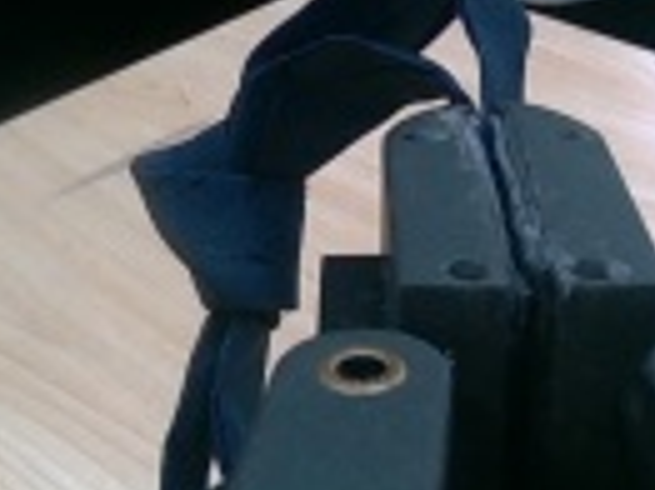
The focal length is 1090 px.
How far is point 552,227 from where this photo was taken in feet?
0.28

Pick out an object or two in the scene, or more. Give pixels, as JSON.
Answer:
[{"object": "dark navy fabric strap", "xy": [342, 82]}]

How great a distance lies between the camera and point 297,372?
7.3cm

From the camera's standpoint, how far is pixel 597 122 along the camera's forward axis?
0.50 meters

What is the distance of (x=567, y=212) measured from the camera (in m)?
0.09

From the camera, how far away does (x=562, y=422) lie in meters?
0.08

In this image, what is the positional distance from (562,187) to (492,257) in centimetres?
1.2

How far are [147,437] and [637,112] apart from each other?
0.925 ft

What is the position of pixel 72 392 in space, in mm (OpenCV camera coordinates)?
(-86, 49, 380)

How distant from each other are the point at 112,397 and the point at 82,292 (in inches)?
2.35

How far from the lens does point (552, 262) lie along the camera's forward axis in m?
0.08

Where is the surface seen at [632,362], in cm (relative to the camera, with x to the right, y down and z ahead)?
(2.3, 0.9, 8.0)

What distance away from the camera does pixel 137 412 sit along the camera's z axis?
37.0 cm

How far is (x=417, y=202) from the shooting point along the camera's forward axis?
0.09 metres

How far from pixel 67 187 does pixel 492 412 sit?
420mm
